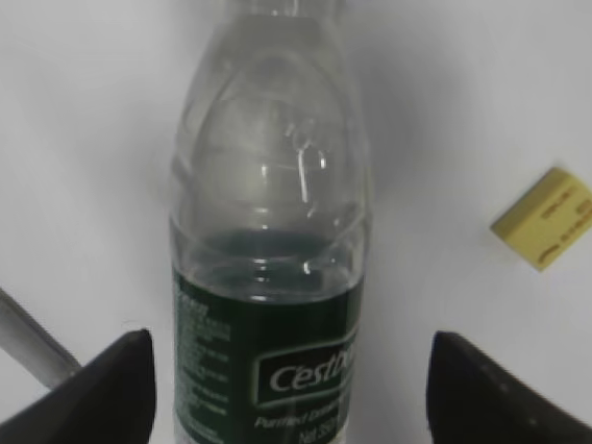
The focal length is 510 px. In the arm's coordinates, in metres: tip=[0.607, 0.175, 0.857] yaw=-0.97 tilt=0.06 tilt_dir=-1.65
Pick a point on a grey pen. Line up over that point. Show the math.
Grey pen: at (0, 318)
Where the gripper would land: (286, 330)
Error right in the image ≈ -0.103 m
Error up in the image ≈ -0.025 m, after correcting for the viewing angle (in raw pixels, the point is above the landing spot)
Image right, in the arm's axes = (cos(yaw), sin(yaw)) = (cos(-0.97), sin(-0.97)) = (0.565, -0.825)
Image up, in the arm's axes = (-sin(yaw), cos(yaw)) = (0.825, 0.565)
Move = error right · image right + error up · image up = -0.103 · (0.565, -0.825) + (-0.025) · (0.825, 0.565) = (-0.079, 0.071) m
Target = tip + move = (0.607, 0.175) + (-0.079, 0.071) = (0.528, 0.246) m
Length of the move = √((-0.079)² + 0.071²) = 0.106 m
Lined up to begin with (within 0.02 m)? 0.106 ≥ 0.02, so no
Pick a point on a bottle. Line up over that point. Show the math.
Bottle: at (271, 181)
Where the gripper would land: (286, 330)
Error right in the image ≈ -0.002 m
Error up in the image ≈ 0.025 m
Image right, in the arm's axes = (cos(yaw), sin(yaw)) = (cos(-0.97), sin(-0.97)) = (0.565, -0.825)
Image up, in the arm's axes = (-sin(yaw), cos(yaw)) = (0.825, 0.565)
Move = error right · image right + error up · image up = -0.002 · (0.565, -0.825) + 0.025 · (0.825, 0.565) = (0.019, 0.016) m
Target = tip + move = (0.607, 0.175) + (0.019, 0.016) = (0.626, 0.191) m
Length of the move = √(0.019² + 0.016²) = 0.025 m
Lined up to begin with (within 0.02 m)? 0.025 ≥ 0.02, so no
